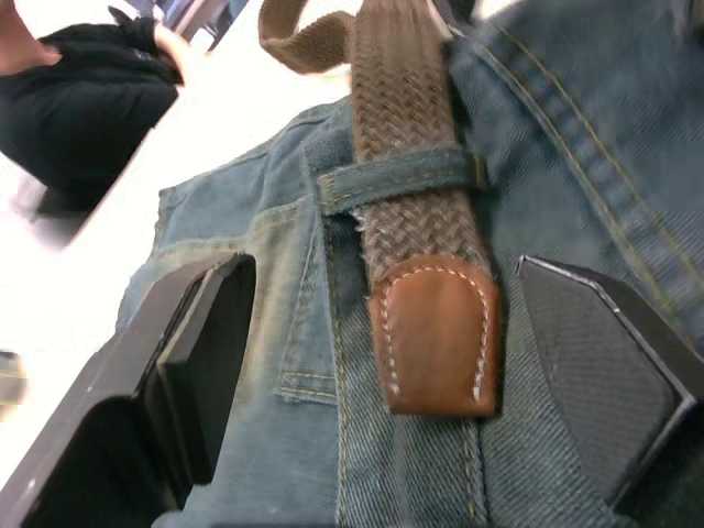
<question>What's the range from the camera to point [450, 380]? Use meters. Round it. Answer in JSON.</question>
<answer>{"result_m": 0.10}</answer>
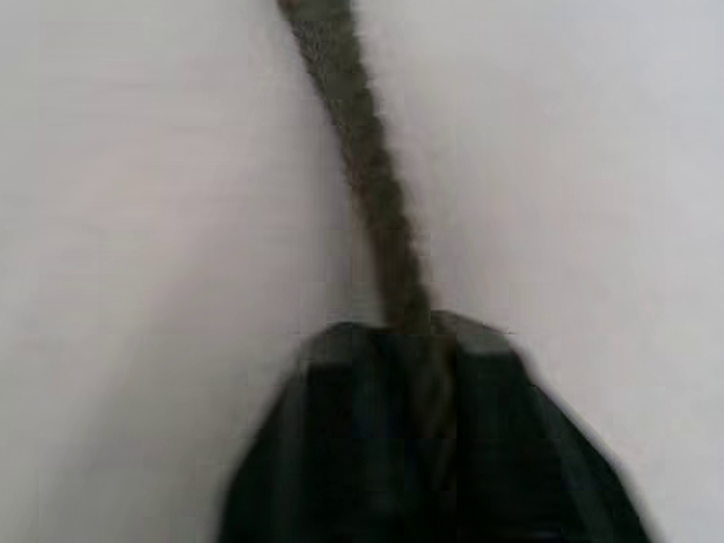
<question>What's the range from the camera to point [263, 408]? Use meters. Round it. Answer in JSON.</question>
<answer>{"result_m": 0.08}</answer>
